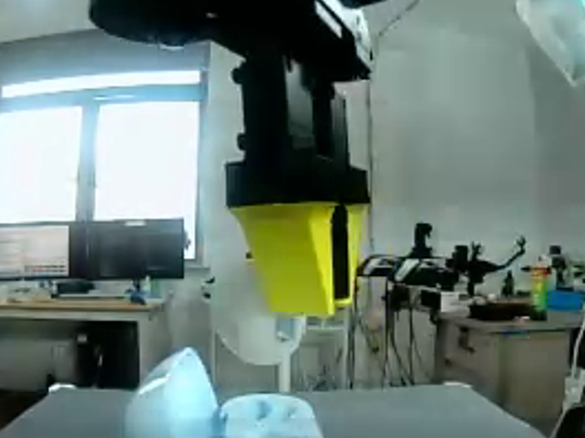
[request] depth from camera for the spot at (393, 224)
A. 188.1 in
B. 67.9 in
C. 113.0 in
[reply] C
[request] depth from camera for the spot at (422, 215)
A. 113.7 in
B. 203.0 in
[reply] A
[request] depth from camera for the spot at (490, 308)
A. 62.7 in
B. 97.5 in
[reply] A
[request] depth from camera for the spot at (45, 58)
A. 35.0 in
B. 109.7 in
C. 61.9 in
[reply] B
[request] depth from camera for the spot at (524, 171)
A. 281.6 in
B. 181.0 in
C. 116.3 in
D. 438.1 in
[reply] C
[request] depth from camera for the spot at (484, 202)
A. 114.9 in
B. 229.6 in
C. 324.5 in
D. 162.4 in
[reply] A
